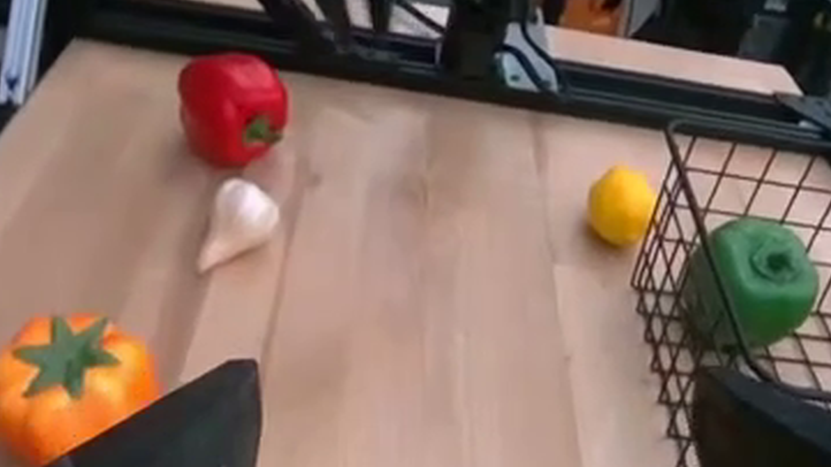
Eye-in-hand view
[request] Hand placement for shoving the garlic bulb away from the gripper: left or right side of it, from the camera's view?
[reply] right
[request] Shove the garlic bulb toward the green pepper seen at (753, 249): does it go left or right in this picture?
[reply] right
